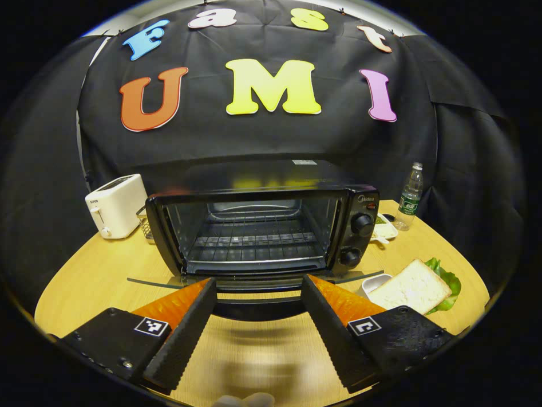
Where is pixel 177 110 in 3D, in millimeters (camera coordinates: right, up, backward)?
(-323, 376, -507)

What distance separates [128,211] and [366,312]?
1.880 feet

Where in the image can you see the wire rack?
(254, 241)

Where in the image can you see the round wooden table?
(92,278)

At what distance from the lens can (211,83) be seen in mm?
489

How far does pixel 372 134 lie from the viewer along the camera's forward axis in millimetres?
617

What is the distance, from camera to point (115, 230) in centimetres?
36.0

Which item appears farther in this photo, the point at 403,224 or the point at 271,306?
the point at 403,224

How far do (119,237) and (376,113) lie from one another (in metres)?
1.031

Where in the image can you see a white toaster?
(117, 205)

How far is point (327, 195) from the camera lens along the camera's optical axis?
9.14 inches

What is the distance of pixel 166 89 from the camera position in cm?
46.4

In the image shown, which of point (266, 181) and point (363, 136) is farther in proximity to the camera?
point (363, 136)

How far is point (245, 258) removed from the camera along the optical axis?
315 millimetres

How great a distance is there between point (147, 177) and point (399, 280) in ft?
2.622

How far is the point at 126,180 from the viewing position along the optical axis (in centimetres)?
41.6

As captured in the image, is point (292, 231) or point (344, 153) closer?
point (292, 231)

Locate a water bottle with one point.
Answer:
(410, 190)

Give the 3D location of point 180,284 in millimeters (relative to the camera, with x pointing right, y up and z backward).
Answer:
(-170, -175, -285)

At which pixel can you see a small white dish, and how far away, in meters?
[373,282], 0.253 meters

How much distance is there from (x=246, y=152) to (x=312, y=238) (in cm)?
40.6

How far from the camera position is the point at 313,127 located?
0.593m
